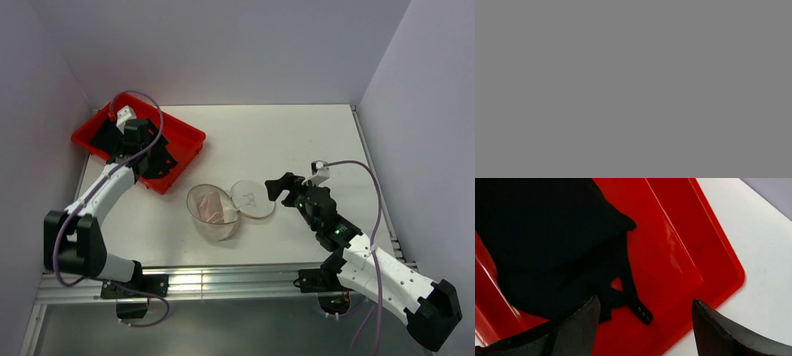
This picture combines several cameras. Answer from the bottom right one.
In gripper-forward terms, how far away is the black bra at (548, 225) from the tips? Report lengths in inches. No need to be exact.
5 in from the fingertips.
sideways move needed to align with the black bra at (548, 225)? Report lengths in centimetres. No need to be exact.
My estimate is 12 cm left.
